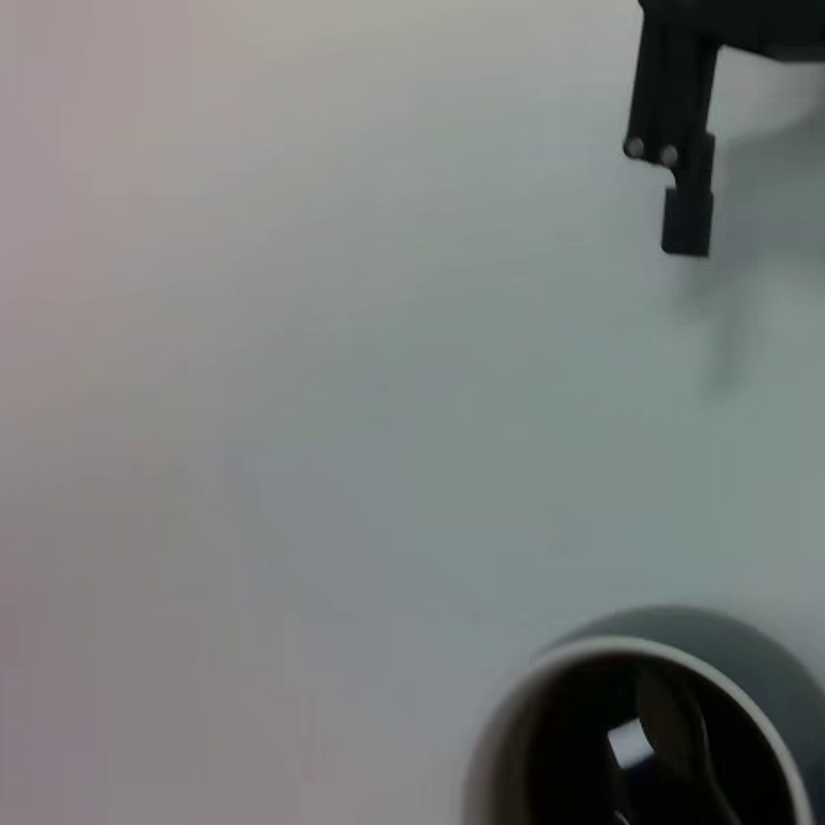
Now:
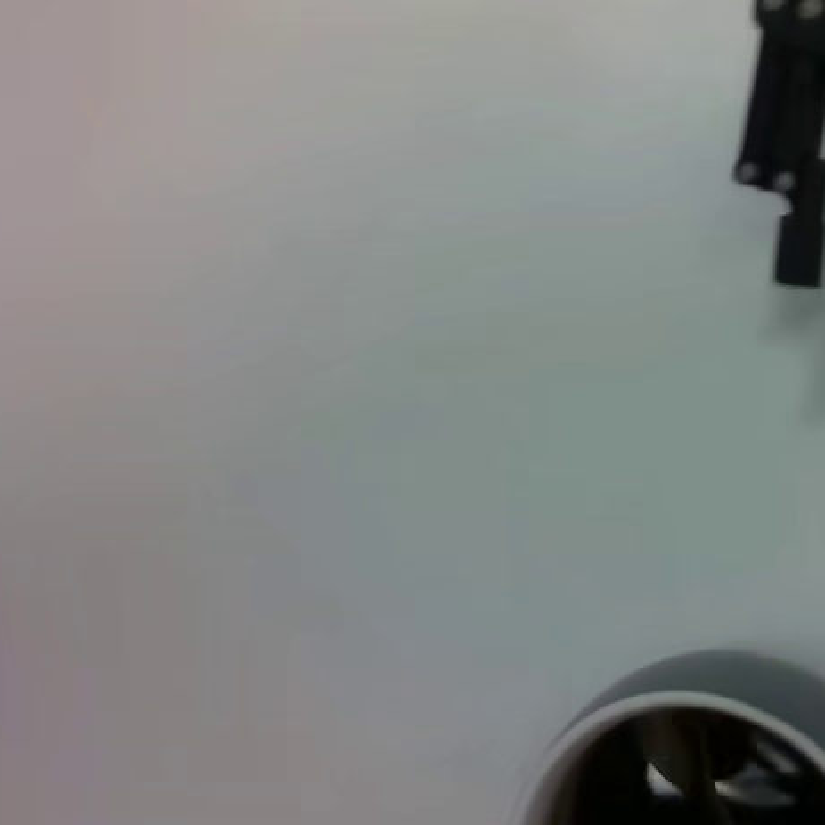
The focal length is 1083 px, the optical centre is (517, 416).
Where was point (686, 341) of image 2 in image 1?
[597, 322]
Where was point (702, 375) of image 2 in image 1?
[613, 354]
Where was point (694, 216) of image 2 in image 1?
[600, 204]
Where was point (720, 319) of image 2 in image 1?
[628, 301]
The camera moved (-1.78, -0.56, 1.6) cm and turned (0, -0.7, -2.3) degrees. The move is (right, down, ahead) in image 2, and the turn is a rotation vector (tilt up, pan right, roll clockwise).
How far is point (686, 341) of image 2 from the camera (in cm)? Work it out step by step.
Match in image 1: (597, 322)
Lens distortion: small
With the camera's turn undone = (597, 322) rotated by (0, 0.7, 2.3) degrees = (614, 325)
Shift in x = 614 - 686 = -72 px
Pixels from centre = 614 - 517 = 97 px
Depth = (focal length * move right - pixels from centre * move ahead) / shift = (1083 * (-1.78) - 97 * 1.6) / (-72) = (-1927.74 - 155.2) / (-72) = -2082.94 / (-72) = 28.9 cm
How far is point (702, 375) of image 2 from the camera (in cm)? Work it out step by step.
Match in image 1: (613, 354)
Lens distortion: small
With the camera's turn undone = (613, 354) rotated by (0, 0.7, 2.3) degrees = (629, 358)
Shift in x = 629 - 702 = -73 px
Pixels from centre = 629 - 517 = 112 px
Depth = (focal length * move right - pixels from centre * move ahead) / shift = (1083 * (-1.78) - 112 * 1.6) / (-73) = (-1927.74 - 179.2) / (-73) = -2106.94 / (-73) = 28.9 cm
